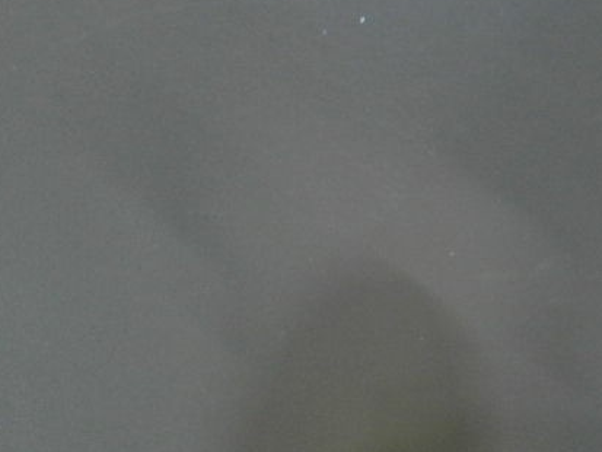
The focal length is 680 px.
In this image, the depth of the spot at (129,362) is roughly 20.3 cm.
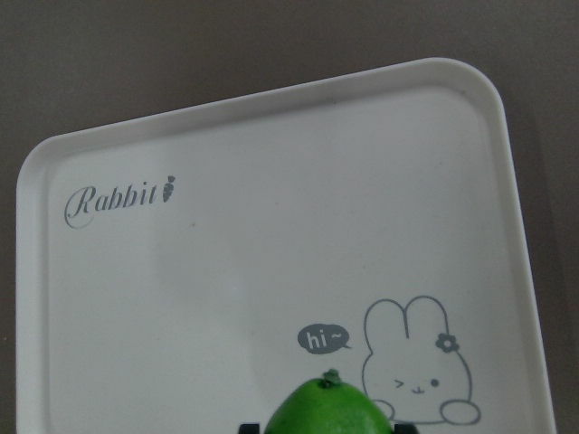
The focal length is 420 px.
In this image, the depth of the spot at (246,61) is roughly 26.1 cm.
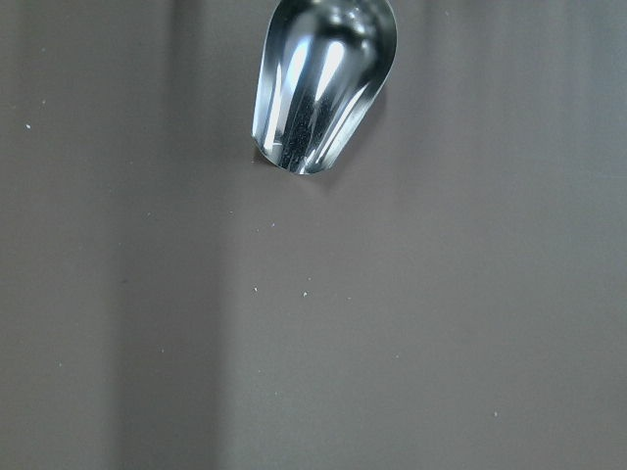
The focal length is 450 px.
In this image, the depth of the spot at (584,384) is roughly 38.4 cm.
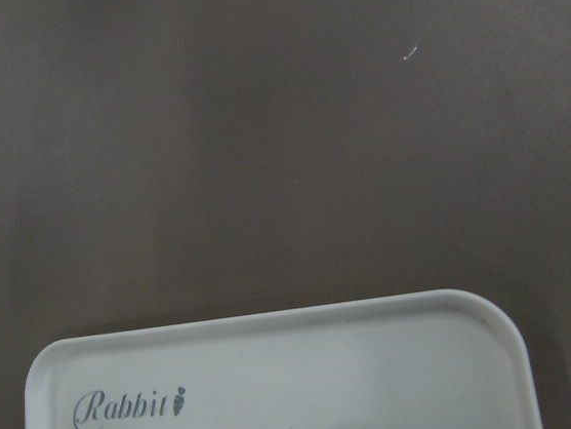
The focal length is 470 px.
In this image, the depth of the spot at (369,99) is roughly 27.9 cm.
